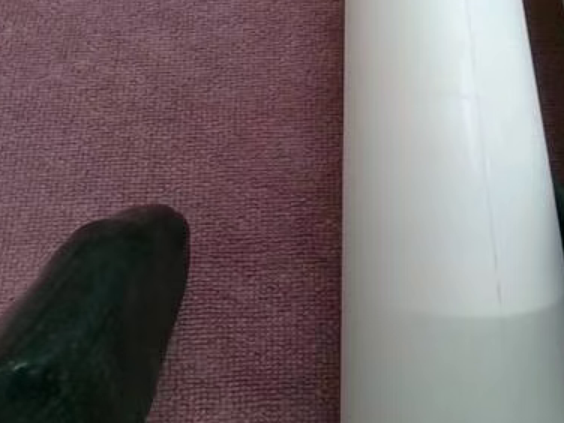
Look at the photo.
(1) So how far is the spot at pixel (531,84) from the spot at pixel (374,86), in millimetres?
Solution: approximately 26 mm
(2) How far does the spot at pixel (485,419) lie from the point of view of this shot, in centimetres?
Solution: approximately 7.3 cm
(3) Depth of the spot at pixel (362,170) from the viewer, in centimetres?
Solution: approximately 9.1 cm
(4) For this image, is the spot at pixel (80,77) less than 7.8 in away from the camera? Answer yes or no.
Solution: yes
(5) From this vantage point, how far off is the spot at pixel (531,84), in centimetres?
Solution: approximately 9.5 cm
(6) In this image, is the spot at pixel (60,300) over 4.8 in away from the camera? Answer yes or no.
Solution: no
